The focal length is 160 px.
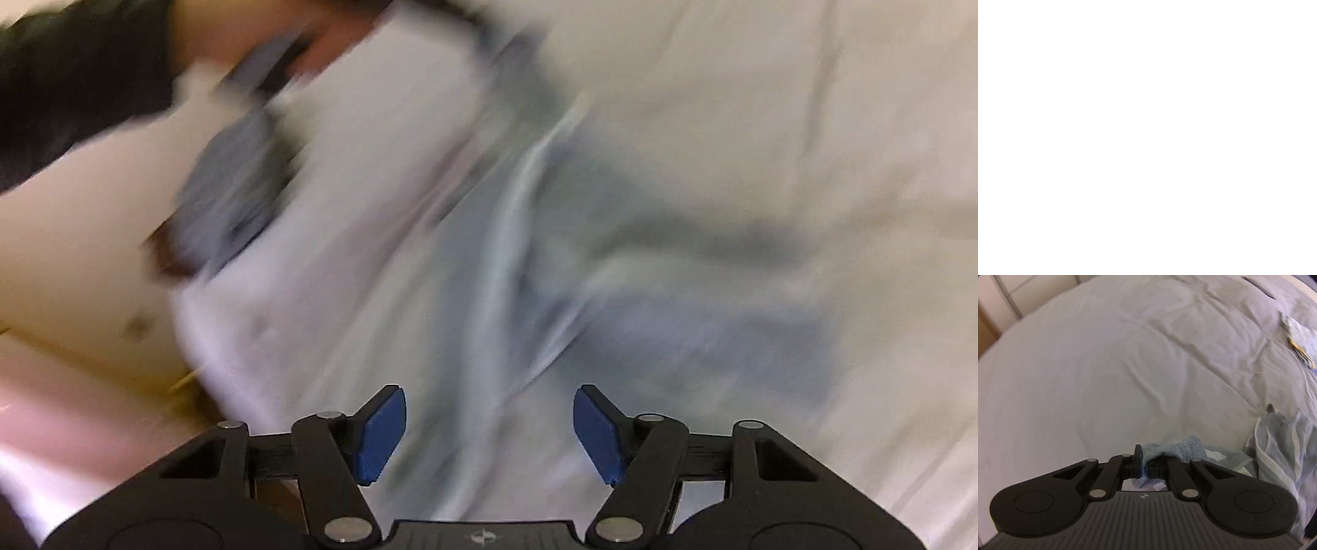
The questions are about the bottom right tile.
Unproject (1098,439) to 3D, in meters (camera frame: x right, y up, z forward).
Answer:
(-0.092, -0.052, 0.302)

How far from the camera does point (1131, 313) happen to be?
0.46m

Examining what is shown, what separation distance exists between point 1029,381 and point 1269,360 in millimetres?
722

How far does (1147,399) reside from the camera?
1.080 ft

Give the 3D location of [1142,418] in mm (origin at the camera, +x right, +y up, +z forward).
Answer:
(-5, -11, 313)

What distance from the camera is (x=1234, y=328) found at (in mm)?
396

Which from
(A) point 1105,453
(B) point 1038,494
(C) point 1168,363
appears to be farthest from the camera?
(C) point 1168,363

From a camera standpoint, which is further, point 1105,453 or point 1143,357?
point 1143,357

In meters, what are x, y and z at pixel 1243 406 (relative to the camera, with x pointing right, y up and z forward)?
(0.214, 0.016, 0.298)

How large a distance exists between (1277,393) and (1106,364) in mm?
444

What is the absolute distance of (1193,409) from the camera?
12.22 inches

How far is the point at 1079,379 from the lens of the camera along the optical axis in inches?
14.54

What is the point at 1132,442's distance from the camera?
0.966ft

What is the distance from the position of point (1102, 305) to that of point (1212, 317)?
421mm

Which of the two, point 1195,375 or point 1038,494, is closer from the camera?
point 1038,494

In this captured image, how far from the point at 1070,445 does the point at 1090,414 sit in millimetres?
80

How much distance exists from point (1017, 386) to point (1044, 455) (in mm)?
279

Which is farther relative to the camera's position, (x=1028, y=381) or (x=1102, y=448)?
(x=1028, y=381)

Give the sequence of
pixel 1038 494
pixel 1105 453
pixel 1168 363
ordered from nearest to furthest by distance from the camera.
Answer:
pixel 1038 494, pixel 1105 453, pixel 1168 363

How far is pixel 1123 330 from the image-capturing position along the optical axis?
0.43 meters

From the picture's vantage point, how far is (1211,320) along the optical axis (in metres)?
0.41

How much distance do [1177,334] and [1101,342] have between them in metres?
0.22

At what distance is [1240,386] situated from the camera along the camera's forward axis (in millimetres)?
317
